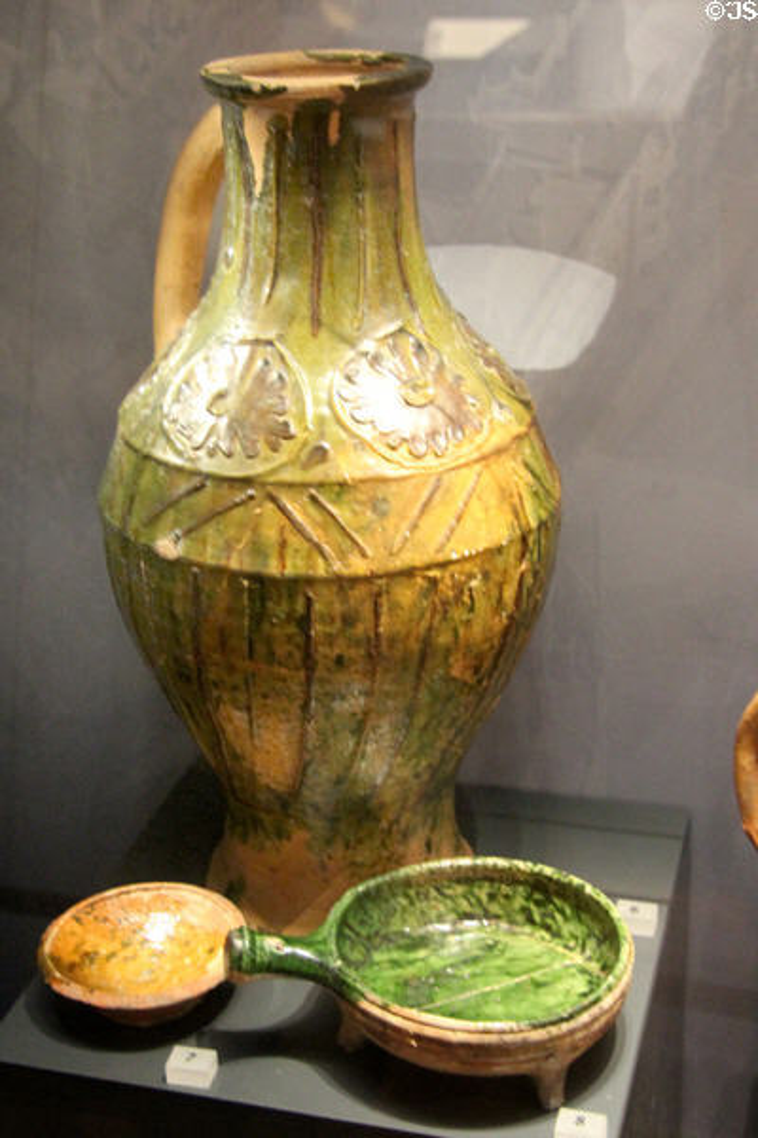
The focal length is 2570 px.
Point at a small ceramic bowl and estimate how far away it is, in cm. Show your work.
Position in the image: (139, 949)
Opposite edges: (40, 968), (243, 920)
Apparent size = √((243 − 40)² + (968 − 920)²) = 209 px
Real size ≈ 9.0 cm
Depth = focal length × real size ÷ apparent size = 2570 × 9.0 ÷ 209 = 110.7 cm
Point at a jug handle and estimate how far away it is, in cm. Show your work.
Position in the image: (186, 228)
Opposite edges: (160, 353), (211, 107)
Apparent size = √((211 − 160)² + (353 − 107)²) = 251 px
Real size ≈ 11.2 cm
Depth = focal length × real size ÷ apparent size = 2570 × 11.2 ÷ 251 = 114.7 cm
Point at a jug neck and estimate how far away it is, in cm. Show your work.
Position in the image: (323, 207)
Opposite edges: (313, 67), (338, 336)
Apparent size = √((338 − 313)² + (336 − 67)²) = 270 px
Real size ≈ 11.1 cm
Depth = focal length × real size ÷ apparent size = 2570 × 11.1 ÷ 270 = 105.7 cm
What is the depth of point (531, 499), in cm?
108.8
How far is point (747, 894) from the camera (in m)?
1.298
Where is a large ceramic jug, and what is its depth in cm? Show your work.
Position in the image: (321, 484)
Opposite edges: (306, 52), (321, 917)
Apparent size = √((321 − 306)² + (917 − 52)²) = 865 px
Real size ≈ 35.7 cm
Depth = focal length × real size ÷ apparent size = 2570 × 35.7 ÷ 865 = 106.1 cm
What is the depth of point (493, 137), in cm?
121.4
